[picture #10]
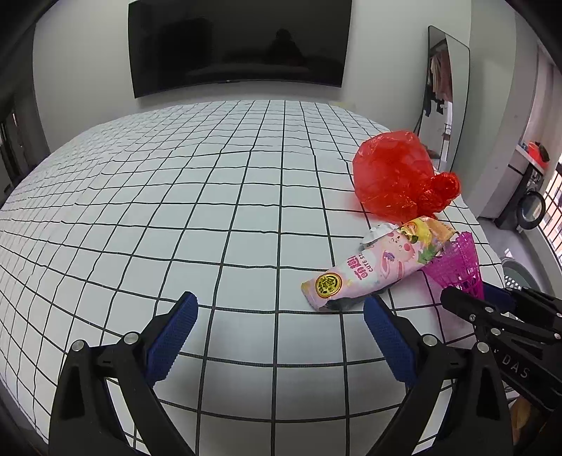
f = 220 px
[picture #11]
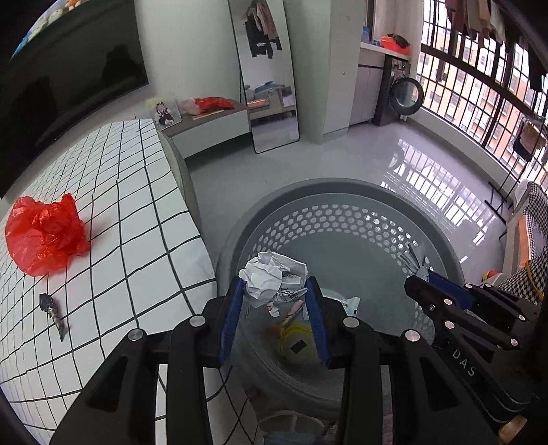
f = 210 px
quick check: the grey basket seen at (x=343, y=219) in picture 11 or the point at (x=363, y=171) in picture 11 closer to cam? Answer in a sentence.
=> Comparing the grey basket seen at (x=343, y=219) in picture 11 with the point at (x=363, y=171) in picture 11, the nearer to the camera is the grey basket seen at (x=343, y=219) in picture 11.
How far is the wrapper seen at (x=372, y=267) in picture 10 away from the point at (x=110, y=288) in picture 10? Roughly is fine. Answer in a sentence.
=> The wrapper seen at (x=372, y=267) in picture 10 and the point at (x=110, y=288) in picture 10 sit about 21 centimeters from each other.
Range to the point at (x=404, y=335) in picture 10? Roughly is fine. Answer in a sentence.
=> Along the camera's viewing axis, the point at (x=404, y=335) in picture 10 is 7 centimeters out.
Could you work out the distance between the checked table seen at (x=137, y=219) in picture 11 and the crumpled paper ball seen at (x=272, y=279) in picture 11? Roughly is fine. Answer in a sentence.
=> The distance of the checked table seen at (x=137, y=219) in picture 11 from the crumpled paper ball seen at (x=272, y=279) in picture 11 is about 16 centimeters.
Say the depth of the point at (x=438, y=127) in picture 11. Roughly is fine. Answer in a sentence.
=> The point at (x=438, y=127) in picture 11 has a depth from the camera of 176 centimeters.
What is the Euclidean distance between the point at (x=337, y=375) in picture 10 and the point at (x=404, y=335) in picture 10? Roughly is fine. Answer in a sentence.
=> The direct distance between the point at (x=337, y=375) in picture 10 and the point at (x=404, y=335) in picture 10 works out to 7 centimeters.
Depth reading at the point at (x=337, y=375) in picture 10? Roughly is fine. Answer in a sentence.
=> Seen from the camera, the point at (x=337, y=375) in picture 10 lies at a depth of 11 centimeters.
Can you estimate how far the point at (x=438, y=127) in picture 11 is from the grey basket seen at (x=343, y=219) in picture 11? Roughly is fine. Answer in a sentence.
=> A string stretched from the grey basket seen at (x=343, y=219) in picture 11 to the point at (x=438, y=127) in picture 11 would measure 271 centimeters.
